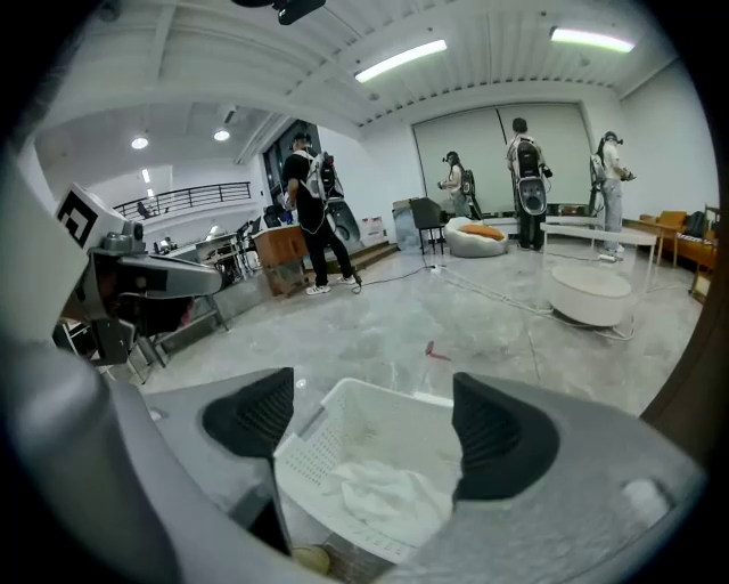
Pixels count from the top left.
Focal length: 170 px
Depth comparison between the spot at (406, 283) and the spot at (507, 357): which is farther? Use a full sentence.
Checking the spot at (406, 283) against the spot at (507, 357), the farther from the camera turns out to be the spot at (406, 283).
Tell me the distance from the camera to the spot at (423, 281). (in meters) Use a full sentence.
The spot at (423, 281) appears at a camera distance of 1.50 meters.
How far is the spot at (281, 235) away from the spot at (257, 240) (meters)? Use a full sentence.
The spot at (281, 235) and the spot at (257, 240) are 0.31 meters apart.
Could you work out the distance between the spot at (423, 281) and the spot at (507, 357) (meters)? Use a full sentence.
The 3D distance between the spot at (423, 281) and the spot at (507, 357) comes to 1.03 meters.
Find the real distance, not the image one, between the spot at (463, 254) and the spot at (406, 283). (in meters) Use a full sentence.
The segment joining the spot at (463, 254) and the spot at (406, 283) has a length of 1.01 meters.
